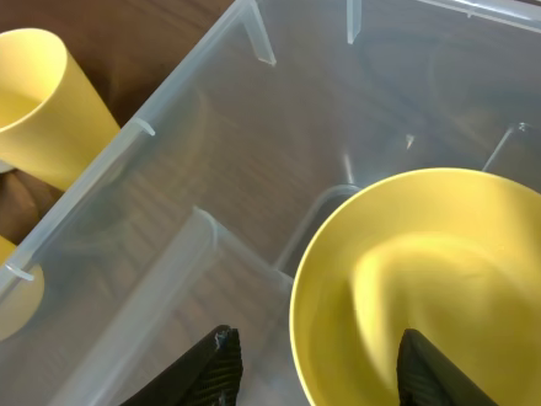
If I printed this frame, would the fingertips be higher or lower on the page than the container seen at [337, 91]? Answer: In the frame, the fingertips appear lower than the container seen at [337, 91].
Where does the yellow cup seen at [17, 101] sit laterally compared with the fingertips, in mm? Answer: For the yellow cup seen at [17, 101]: 181 millimeters left.
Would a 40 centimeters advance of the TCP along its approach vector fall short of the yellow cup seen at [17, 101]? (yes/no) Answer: No.
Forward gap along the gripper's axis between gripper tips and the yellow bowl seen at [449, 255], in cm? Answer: It's 6.7 centimeters.
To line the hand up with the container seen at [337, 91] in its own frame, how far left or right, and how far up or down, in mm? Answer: To line the gripper up with the container seen at [337, 91] in its own frame, it should move 9 millimeters right and 49 millimeters up.
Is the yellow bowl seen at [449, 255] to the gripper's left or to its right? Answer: right
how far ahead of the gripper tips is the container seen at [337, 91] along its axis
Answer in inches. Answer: 4.0 inches ahead.
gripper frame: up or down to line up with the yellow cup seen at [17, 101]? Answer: In the gripper frame, pointing straight at the yellow cup seen at [17, 101] requires the gripper to move up.
